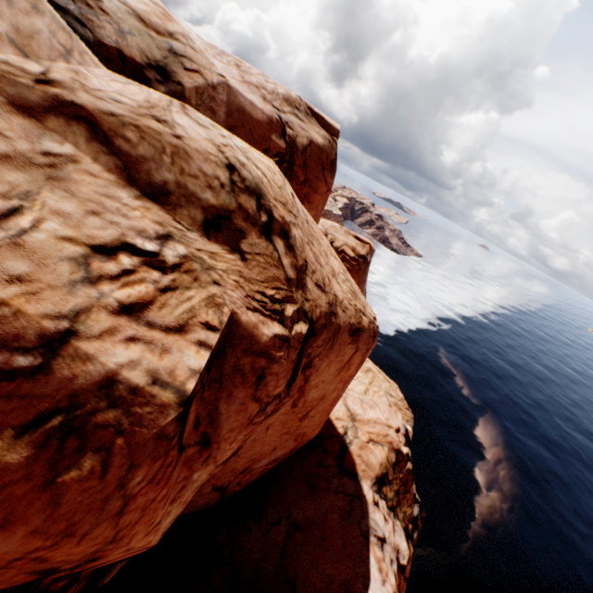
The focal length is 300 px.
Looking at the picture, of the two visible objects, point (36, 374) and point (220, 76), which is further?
point (220, 76)

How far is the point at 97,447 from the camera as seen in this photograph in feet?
10.9

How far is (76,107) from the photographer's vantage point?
4.74m

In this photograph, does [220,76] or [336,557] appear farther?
[336,557]

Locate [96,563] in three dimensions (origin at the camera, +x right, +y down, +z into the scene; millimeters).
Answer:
(-3175, 4251, 4715)

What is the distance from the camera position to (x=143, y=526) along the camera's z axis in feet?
14.2

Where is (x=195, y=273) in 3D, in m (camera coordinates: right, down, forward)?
(-1.75, -0.39, 5.15)

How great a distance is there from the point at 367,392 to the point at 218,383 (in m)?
15.2

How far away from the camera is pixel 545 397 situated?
69812 mm

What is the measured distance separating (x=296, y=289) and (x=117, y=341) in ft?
15.5

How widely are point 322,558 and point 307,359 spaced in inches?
387

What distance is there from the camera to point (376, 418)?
17.2 meters

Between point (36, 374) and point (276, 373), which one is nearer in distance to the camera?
point (36, 374)

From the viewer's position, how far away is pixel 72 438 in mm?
3215

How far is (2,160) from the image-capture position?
3748mm

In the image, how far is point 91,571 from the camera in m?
5.27

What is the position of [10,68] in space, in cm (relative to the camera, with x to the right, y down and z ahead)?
(-422, -337, 438)

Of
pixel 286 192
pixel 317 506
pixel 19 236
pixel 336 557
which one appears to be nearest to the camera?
pixel 19 236

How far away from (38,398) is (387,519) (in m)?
16.6

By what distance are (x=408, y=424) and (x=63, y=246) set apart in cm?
2003

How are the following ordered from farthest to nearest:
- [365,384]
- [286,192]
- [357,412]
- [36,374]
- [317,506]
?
1. [365,384]
2. [357,412]
3. [317,506]
4. [286,192]
5. [36,374]

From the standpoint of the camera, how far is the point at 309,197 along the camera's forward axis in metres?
15.1

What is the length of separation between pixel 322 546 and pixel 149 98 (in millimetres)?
16744
